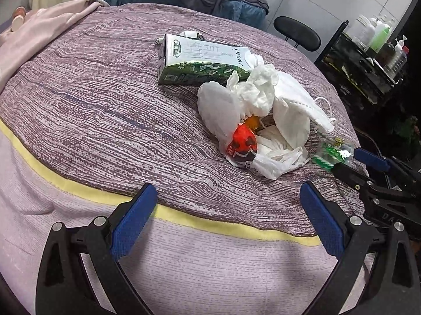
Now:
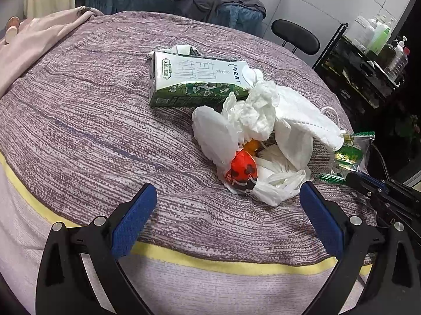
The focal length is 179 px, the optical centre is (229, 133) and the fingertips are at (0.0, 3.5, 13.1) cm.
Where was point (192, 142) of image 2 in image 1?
[196, 117]
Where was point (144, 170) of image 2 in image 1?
[151, 137]
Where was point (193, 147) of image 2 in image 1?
[197, 121]
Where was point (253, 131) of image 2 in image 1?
[254, 106]
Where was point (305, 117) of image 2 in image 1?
[302, 99]
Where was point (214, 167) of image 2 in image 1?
[216, 141]
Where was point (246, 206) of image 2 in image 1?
[245, 178]
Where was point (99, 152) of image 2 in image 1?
[109, 120]
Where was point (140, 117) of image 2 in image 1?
[149, 92]
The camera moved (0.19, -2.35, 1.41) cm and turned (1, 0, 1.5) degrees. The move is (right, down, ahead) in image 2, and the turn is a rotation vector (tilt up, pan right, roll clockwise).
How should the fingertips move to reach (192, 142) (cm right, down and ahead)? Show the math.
Same point in image 1: (196, 117)
Lens distortion: small
Corrected for the turn = (196, 117) rotated by (-1, 0, -1.5) degrees = (196, 121)
Parallax in y = 121 - 142 = -21 px
Pixels from centre = 121 - 133 = -12 px
Depth = (focal length * move down - pixels from centre * move ahead) / parallax = (179 * (-2.35) - (-12) * 1.41) / (-21) = (-420.65 - (-16.92)) / (-21) = -403.73 / (-21) = 19.2 cm
Right of the camera = (x - centre x) * depth / focal length = (192 - 229) * 19.2 / 179 = -4.0 cm
Down from the camera = (y - centre y) * depth / focal length = (142 - 133) * 19.2 / 179 = 1.0 cm
Offset = (right, down, depth) - fingertips = (-4.0, 1.0, 19.2) - (0.0, 3.5, 13.1) = (-4.0, -2.5, 6.1) cm
Between the fingers? no
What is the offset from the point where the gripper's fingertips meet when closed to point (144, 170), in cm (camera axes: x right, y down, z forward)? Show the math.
Same point in image 1: (151, 137)
Lens distortion: too large to triangulate
Estimated depth ≈ 13.8 cm
Right of the camera ≈ -7.2 cm
Down from the camera ≈ 3.2 cm
Offset = (right, down, depth) - fingertips = (-7.2, 3.2, 13.8) - (0.0, 3.5, 13.1) = (-7.2, -0.3, 0.7) cm
Between the fingers? no
